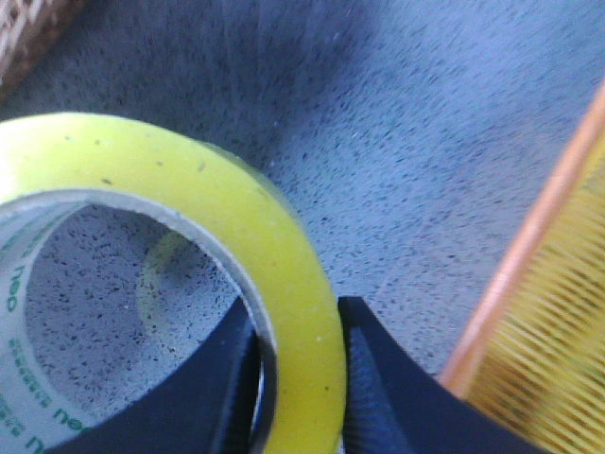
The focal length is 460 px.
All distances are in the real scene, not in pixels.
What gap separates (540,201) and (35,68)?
255mm

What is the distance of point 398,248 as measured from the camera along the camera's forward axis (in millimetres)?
261

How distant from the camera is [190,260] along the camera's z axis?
24.9 centimetres

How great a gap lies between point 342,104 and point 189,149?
19.1 cm

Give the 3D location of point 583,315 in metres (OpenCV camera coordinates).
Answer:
(0.155, 0.054, 0.256)

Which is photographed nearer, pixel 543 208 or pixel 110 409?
pixel 543 208

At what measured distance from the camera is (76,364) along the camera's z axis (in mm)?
240

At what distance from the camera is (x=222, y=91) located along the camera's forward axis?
26.5 cm

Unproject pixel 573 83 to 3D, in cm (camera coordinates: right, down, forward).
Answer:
(16.0, -7.7, 27.4)

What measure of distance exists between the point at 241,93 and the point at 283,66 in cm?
2.8

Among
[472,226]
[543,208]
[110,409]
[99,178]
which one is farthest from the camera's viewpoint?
[472,226]

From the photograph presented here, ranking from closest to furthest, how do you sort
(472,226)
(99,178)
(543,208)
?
(99,178) → (543,208) → (472,226)

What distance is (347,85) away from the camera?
0.267m

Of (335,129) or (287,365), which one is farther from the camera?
(335,129)

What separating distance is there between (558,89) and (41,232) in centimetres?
27.7

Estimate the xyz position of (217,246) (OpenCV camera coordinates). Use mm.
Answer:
(-16, 6, 90)

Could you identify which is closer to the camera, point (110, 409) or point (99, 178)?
point (99, 178)

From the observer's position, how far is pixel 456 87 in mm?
271

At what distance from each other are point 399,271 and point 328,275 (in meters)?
0.040

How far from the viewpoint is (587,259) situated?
257 mm

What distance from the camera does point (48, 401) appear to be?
0.443ft

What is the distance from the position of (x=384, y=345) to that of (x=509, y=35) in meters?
0.252

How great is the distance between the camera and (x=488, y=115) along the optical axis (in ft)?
0.893
